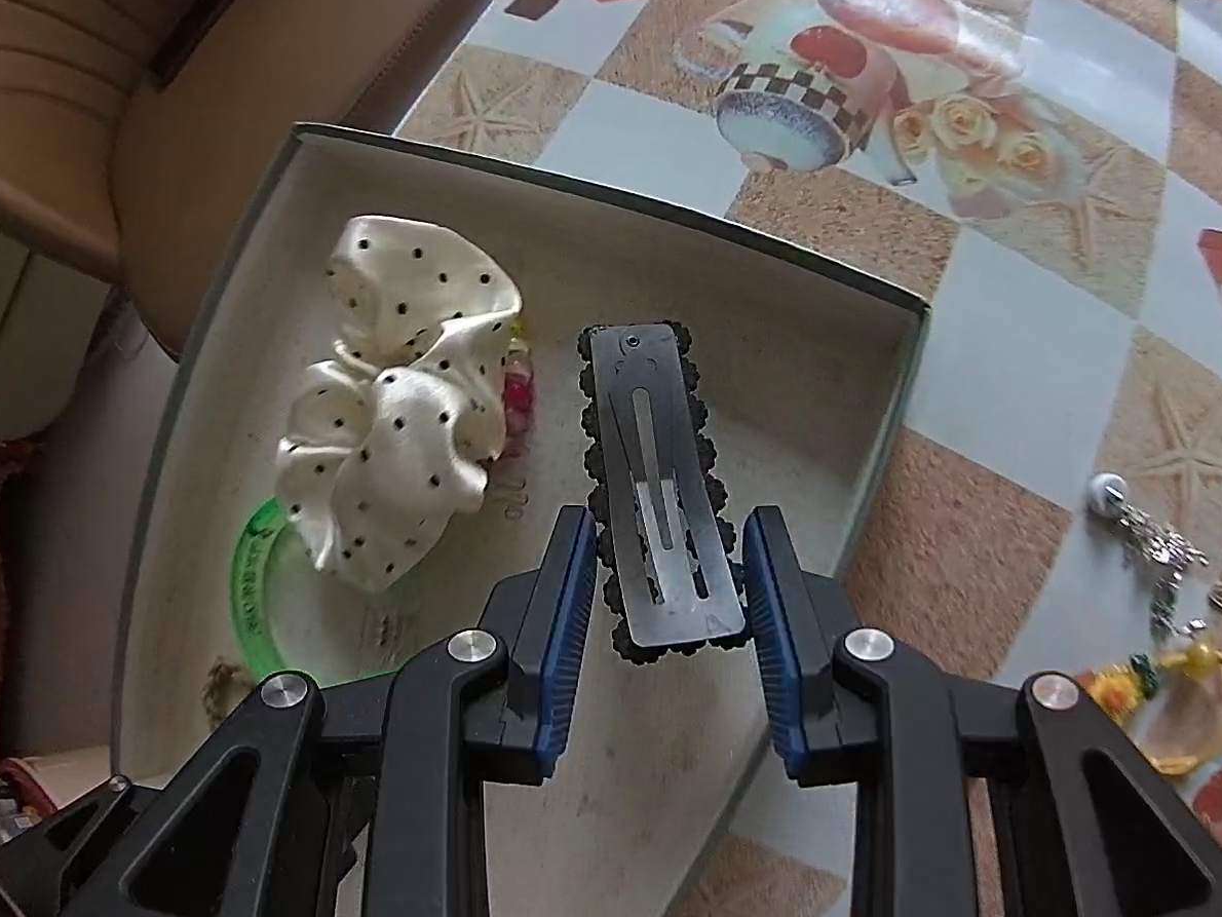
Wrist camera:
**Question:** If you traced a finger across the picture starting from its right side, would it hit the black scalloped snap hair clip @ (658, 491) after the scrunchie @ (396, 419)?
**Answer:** no

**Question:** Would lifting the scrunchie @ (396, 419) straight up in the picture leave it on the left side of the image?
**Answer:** yes

